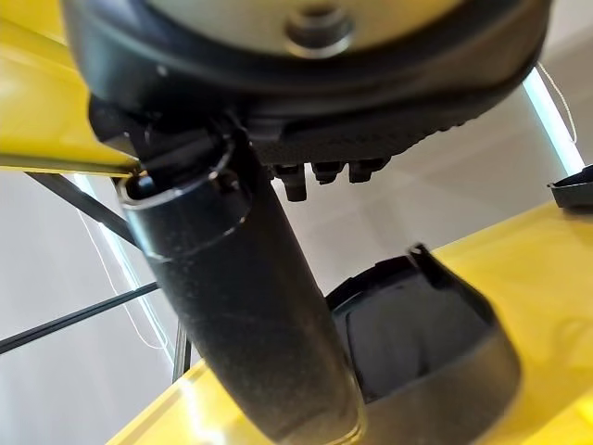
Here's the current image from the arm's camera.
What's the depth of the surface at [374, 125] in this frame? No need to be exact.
6 centimeters.
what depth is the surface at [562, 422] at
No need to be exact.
11 centimeters.
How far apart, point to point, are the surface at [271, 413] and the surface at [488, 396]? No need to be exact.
11 centimeters.
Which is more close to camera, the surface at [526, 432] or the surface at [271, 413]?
The surface at [271, 413].
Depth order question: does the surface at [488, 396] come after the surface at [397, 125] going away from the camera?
Yes.
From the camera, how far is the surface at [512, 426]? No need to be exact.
12 centimeters.
